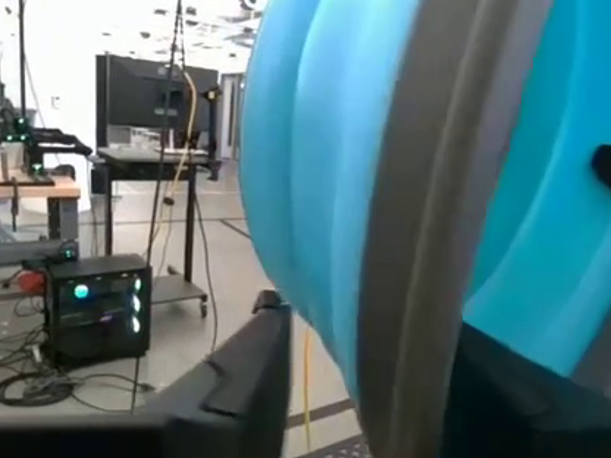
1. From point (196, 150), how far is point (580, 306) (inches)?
106.1 in.
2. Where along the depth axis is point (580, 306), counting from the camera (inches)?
7.4 in.
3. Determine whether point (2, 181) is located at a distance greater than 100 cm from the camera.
Yep.
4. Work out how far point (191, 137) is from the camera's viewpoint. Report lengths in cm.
267.7 cm.
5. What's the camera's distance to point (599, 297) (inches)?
7.4 in.
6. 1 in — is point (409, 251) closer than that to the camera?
Nope.
